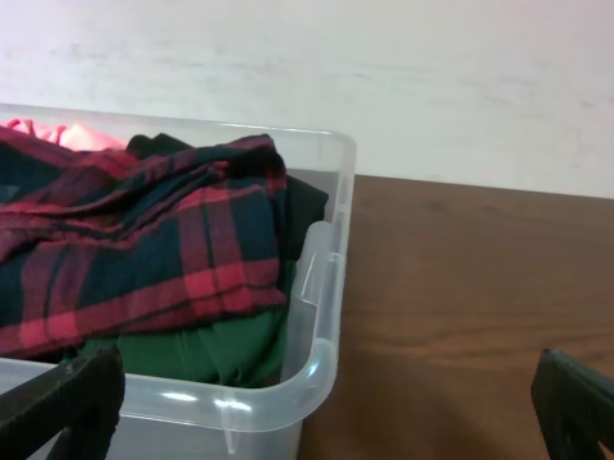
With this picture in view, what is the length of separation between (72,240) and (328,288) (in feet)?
0.47

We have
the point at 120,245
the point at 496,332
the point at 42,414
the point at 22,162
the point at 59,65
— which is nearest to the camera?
the point at 42,414

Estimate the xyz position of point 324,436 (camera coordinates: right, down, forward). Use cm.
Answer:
(1.1, 13.1, 26.3)

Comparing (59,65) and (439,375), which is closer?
(439,375)

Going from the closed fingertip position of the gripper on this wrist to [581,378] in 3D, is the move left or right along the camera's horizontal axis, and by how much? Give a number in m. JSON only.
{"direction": "right", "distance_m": 0.048}

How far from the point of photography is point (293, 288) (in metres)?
0.23

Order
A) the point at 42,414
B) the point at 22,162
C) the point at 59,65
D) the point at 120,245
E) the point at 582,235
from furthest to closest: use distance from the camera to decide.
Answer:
the point at 59,65 > the point at 582,235 > the point at 22,162 > the point at 120,245 > the point at 42,414

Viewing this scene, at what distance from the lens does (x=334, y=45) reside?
0.54 m

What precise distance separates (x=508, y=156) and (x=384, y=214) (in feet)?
0.70

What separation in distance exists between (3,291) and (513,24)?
1.857 feet

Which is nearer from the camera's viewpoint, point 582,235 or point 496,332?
point 496,332

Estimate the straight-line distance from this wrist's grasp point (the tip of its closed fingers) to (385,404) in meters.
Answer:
0.21

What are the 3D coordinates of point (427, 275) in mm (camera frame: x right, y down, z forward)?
(122, 46, 412)

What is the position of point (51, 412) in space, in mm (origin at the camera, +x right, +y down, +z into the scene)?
(-46, 33, 77)

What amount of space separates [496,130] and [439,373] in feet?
1.27

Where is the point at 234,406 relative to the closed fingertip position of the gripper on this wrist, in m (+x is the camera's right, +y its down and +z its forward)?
(-0.028, 0.023, 0.042)

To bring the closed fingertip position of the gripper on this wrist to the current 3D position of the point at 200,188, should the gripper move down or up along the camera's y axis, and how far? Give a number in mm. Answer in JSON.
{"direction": "up", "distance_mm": 59}

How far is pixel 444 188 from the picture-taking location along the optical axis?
1.934 ft

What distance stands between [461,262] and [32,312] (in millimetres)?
374

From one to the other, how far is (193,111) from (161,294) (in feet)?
1.54

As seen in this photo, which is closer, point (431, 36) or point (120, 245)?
point (120, 245)

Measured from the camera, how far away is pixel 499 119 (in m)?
0.55

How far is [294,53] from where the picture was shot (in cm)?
54.8

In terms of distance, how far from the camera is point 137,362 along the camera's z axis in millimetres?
194

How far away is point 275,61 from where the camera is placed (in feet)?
1.83

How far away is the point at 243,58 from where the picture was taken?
0.56 meters

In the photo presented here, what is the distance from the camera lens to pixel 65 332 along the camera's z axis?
0.19 m
